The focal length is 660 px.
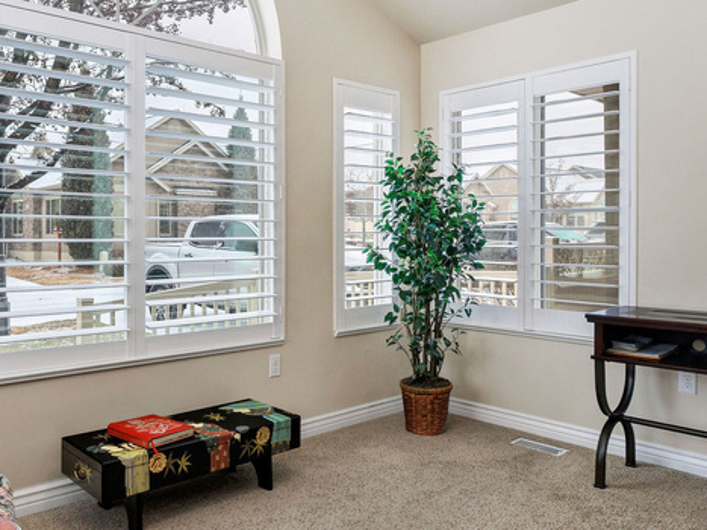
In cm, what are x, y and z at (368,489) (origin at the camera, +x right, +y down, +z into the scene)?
(6, 106, 317)

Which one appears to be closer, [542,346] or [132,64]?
[132,64]

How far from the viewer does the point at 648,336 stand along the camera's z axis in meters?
3.32

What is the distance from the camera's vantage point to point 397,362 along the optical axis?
15.0ft

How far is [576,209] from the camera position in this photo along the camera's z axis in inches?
152

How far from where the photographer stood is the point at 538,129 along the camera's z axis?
4013 mm

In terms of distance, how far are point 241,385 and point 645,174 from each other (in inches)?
95.7

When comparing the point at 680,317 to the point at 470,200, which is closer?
the point at 680,317

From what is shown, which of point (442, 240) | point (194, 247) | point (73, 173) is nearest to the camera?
point (73, 173)

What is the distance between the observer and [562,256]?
13.0 feet

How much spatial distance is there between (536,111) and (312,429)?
232cm

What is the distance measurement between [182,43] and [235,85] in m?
0.38

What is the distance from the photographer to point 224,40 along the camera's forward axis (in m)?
3.61

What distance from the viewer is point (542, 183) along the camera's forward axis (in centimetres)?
401

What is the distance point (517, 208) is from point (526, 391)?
1121 millimetres

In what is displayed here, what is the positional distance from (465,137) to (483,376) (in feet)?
5.14

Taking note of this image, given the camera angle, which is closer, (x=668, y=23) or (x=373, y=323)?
(x=668, y=23)

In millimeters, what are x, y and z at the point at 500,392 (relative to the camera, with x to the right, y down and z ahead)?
(905, 804, 4288)

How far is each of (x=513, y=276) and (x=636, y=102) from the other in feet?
3.91

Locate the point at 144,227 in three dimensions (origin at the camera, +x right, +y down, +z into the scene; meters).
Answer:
(-1.03, -0.18, 3.12)

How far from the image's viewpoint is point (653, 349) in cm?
316

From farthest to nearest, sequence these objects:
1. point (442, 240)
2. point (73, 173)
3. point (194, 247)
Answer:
1. point (442, 240)
2. point (194, 247)
3. point (73, 173)

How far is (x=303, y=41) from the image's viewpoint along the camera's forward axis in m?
3.84
